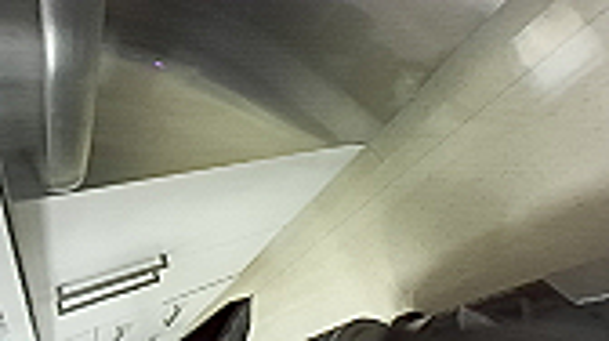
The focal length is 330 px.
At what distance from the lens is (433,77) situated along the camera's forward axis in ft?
2.616

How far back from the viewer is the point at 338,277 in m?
1.149

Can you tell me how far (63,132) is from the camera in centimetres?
26.0

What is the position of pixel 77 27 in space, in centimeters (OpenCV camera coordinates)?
(-13.9, -8.8, 19.8)

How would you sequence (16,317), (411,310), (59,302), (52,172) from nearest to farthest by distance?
(52,172) → (16,317) → (59,302) → (411,310)

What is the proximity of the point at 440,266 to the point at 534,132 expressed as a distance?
0.393 meters

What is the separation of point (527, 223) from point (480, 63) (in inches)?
14.26

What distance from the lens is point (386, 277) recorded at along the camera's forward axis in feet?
3.238

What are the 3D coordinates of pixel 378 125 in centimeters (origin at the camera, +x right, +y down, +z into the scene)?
(17.6, -10.9, 78.6)

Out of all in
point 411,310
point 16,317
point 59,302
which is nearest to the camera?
point 16,317

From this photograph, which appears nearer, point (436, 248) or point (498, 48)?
point (498, 48)

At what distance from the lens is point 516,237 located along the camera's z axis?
720 millimetres

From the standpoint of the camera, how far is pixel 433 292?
34.38 inches

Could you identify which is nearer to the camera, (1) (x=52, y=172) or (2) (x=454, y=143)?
(1) (x=52, y=172)

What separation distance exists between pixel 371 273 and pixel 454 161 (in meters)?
0.450

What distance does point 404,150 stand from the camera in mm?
878

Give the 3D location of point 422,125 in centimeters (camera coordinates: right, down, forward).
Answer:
(29.8, -11.6, 83.3)

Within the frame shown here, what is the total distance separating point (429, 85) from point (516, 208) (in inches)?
13.58

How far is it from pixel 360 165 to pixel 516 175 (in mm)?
413

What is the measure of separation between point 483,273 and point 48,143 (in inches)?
33.63

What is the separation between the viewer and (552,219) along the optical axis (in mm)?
669

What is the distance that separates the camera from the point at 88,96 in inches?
9.67

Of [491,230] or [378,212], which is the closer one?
[491,230]
